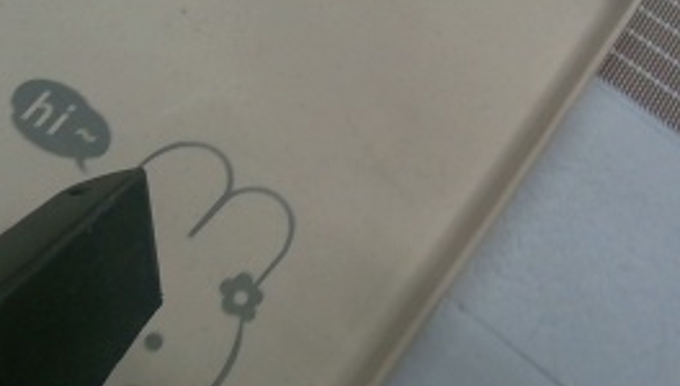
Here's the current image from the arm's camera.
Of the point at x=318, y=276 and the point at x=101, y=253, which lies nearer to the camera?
the point at x=101, y=253

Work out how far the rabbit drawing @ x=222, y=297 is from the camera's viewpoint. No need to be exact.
roughly 6 inches

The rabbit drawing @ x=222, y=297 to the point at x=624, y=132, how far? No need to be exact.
roughly 5 inches

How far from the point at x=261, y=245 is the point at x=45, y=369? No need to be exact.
roughly 4 inches

